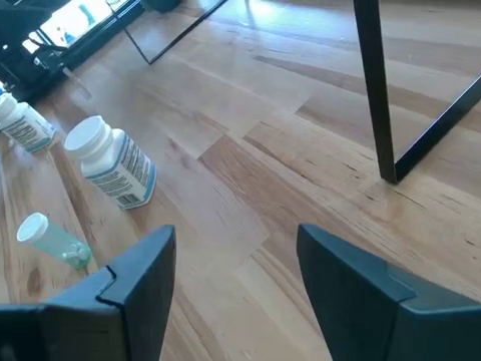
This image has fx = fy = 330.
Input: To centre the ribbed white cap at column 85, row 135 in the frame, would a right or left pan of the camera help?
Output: Left
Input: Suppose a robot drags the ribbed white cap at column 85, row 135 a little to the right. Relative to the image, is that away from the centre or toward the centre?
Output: Toward the centre
